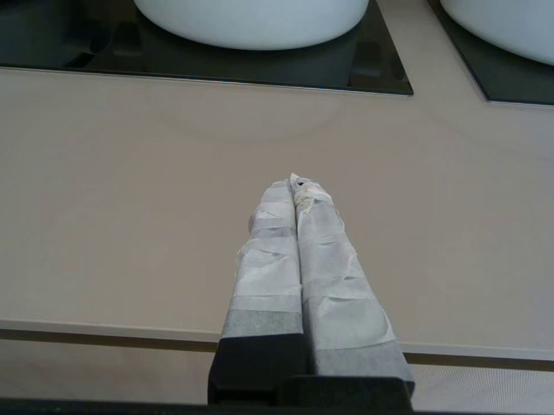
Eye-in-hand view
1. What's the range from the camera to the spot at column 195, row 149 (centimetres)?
32.4 cm.
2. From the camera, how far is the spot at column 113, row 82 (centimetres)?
Depth: 37.5 cm.
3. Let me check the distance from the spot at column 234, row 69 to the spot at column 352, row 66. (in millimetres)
That's roughly 135 mm.
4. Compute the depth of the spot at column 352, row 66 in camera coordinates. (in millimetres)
425 mm from the camera.
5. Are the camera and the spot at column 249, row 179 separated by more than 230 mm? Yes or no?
Yes.
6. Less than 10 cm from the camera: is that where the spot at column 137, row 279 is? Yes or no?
No.
